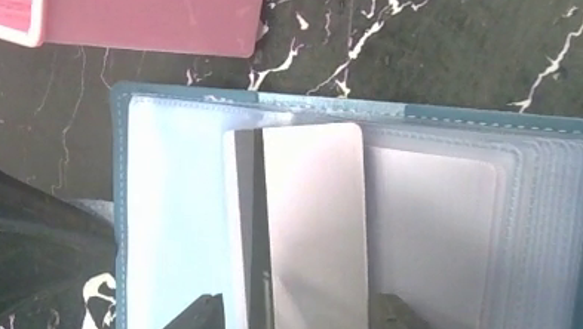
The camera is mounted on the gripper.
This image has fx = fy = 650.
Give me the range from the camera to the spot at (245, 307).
about 17.5 centimeters
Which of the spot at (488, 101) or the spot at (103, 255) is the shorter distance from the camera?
the spot at (488, 101)
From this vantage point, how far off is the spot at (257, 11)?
about 17.9 centimeters
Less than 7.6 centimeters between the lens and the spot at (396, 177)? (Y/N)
N
